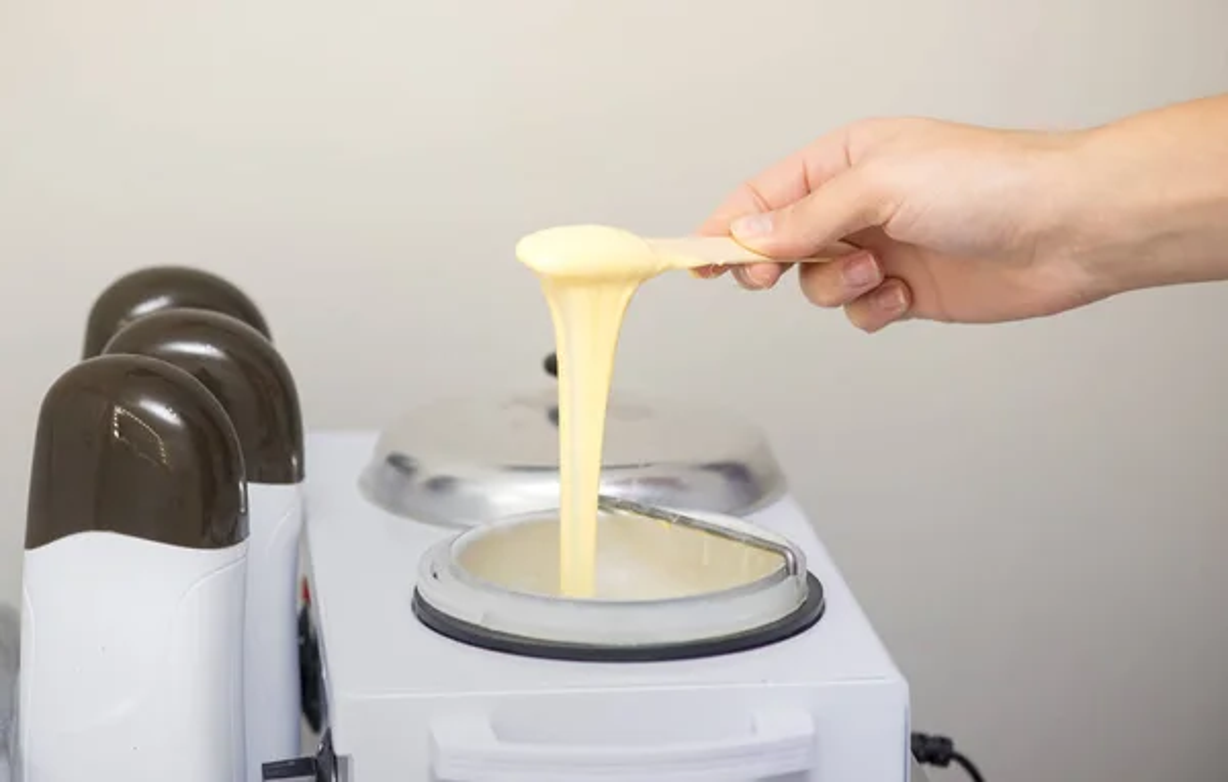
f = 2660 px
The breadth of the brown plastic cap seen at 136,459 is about 7 cm.
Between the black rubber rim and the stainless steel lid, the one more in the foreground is the black rubber rim.
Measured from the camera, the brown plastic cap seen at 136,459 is 86 cm away.
